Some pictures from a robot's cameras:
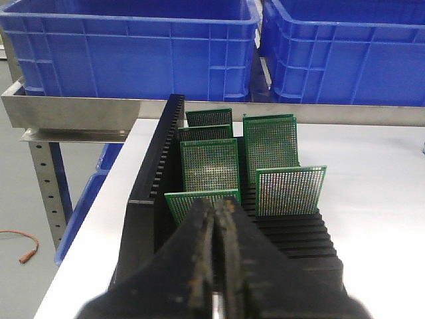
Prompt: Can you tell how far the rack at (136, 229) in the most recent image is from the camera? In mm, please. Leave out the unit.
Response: 257

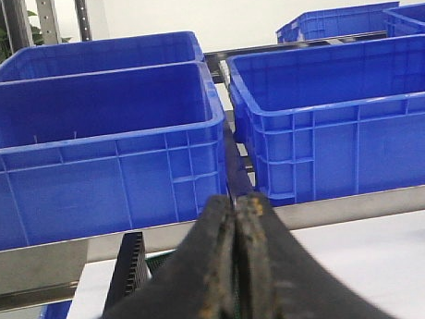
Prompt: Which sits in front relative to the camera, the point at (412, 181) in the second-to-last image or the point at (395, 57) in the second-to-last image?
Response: point at (412, 181) in the second-to-last image

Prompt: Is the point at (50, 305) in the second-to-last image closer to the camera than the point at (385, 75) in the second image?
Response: yes

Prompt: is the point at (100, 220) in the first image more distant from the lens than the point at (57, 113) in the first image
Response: no

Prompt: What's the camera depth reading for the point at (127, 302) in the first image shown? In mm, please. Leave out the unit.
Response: 56

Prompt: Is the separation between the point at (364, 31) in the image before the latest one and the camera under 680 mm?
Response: yes

